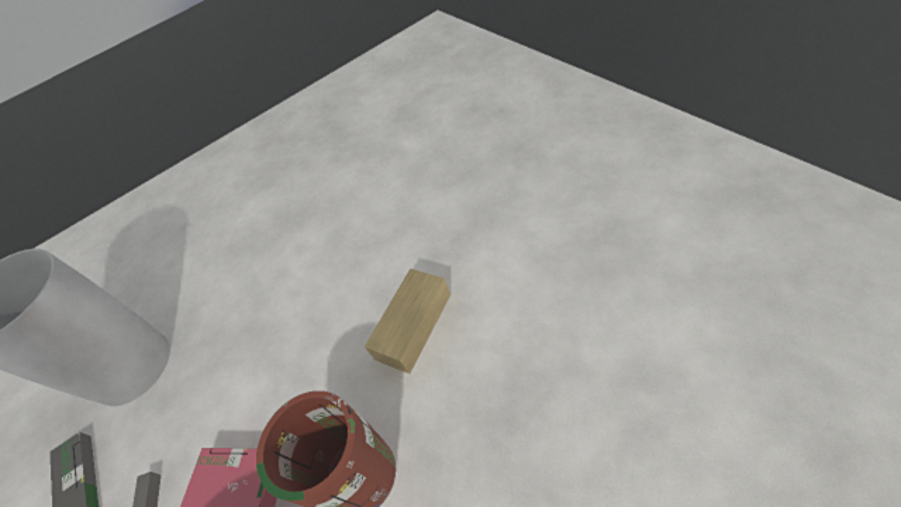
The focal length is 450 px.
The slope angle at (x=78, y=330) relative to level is 89 deg.
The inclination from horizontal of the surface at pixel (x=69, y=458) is 0 deg.
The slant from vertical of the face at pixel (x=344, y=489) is 1 deg.
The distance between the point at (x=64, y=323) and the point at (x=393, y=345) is 0.230 metres.
